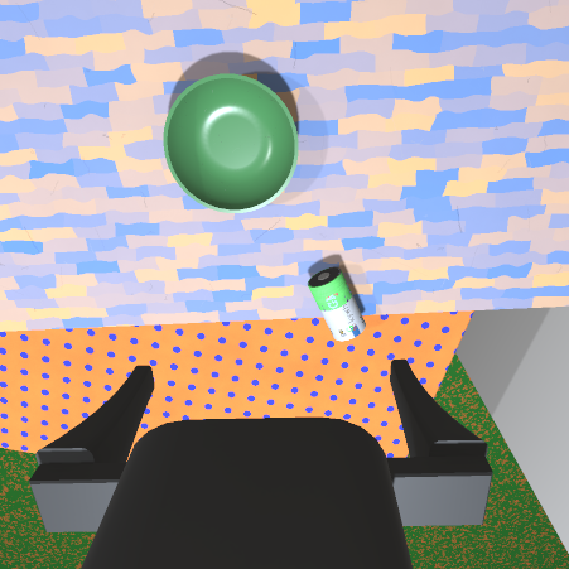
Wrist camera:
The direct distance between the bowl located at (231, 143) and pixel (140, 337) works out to 8 inches.
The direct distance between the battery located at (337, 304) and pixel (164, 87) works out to 9 inches.
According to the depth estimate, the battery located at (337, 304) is 17 inches from the camera.
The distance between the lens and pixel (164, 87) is 15 inches.
